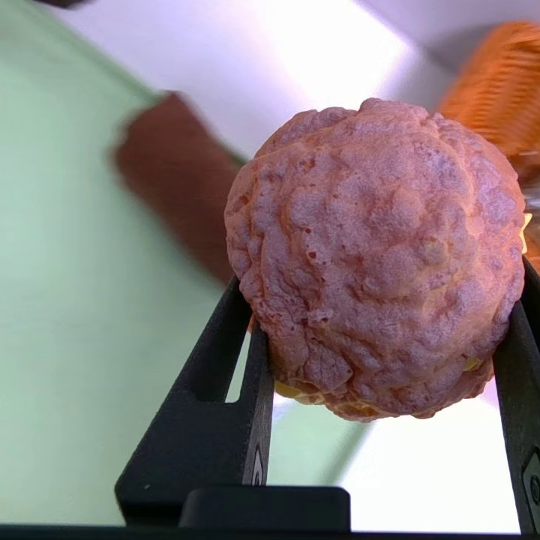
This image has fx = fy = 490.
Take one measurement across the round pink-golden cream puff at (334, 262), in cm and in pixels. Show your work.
True span ~ 5.7 cm
Edges: (232, 269), (520, 250)
Span in the image = sqrt((520 - 232)**2 + (269 - 250)**2) = 289 px
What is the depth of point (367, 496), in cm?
32.4
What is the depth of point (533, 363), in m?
0.080
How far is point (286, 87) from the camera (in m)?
0.353
